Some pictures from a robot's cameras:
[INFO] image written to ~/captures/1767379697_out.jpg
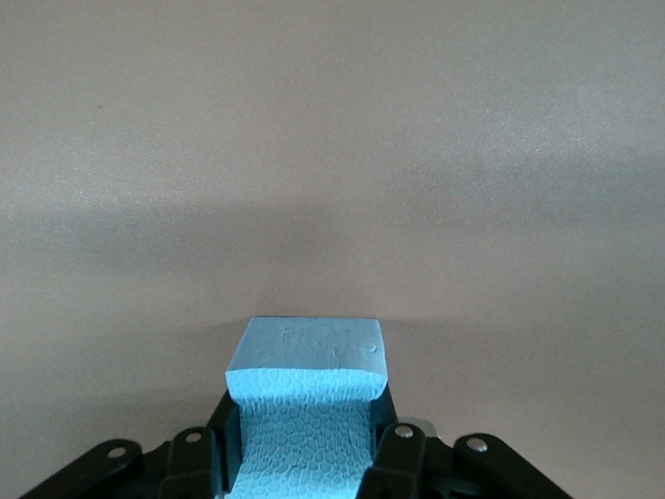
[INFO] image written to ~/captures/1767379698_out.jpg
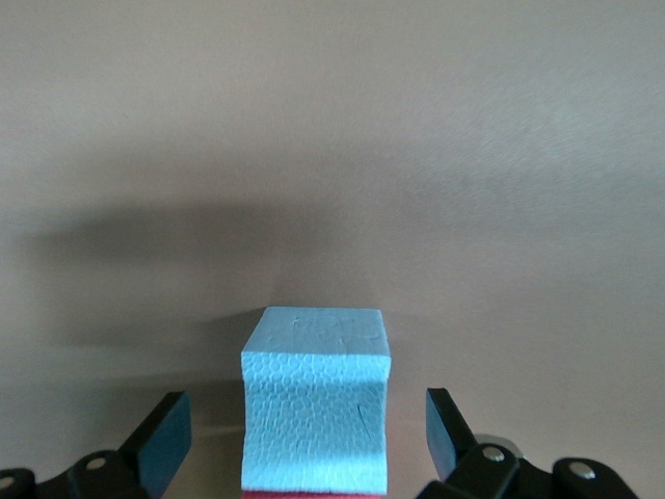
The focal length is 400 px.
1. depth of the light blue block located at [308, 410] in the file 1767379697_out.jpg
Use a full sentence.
Seen from the camera, the light blue block located at [308, 410] in the file 1767379697_out.jpg lies at a depth of 5.3 inches.
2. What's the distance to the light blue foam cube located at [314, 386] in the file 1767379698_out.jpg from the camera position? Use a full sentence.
The camera is separated from the light blue foam cube located at [314, 386] in the file 1767379698_out.jpg by 6.1 inches.
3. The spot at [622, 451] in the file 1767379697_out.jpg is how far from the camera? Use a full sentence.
Judging by eye, the spot at [622, 451] in the file 1767379697_out.jpg is 7.8 inches from the camera.
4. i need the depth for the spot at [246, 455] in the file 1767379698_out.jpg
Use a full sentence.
The spot at [246, 455] in the file 1767379698_out.jpg is at a depth of 6.3 inches.
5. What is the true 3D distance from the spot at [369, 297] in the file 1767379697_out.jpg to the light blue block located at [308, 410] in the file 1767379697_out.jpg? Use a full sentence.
A straight line from the spot at [369, 297] in the file 1767379697_out.jpg to the light blue block located at [308, 410] in the file 1767379697_out.jpg would be 2.7 inches long.
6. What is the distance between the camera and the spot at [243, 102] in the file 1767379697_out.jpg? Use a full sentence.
The spot at [243, 102] in the file 1767379697_out.jpg has a depth from the camera of 7.0 inches.
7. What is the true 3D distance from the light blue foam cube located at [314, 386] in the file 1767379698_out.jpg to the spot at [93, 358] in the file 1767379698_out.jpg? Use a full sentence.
The straight-line distance between the light blue foam cube located at [314, 386] in the file 1767379698_out.jpg and the spot at [93, 358] in the file 1767379698_out.jpg is 5.7 inches.
